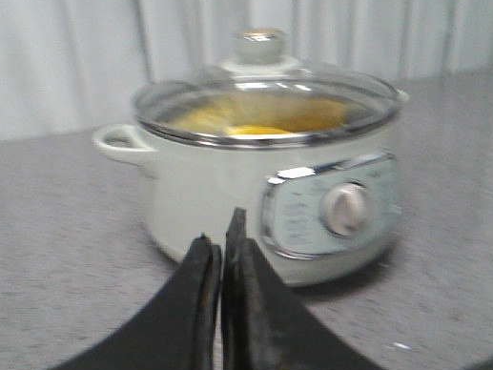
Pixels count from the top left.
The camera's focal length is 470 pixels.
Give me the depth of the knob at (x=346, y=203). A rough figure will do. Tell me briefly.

Around 33cm.

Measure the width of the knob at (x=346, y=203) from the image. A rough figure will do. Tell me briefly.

roughly 4cm

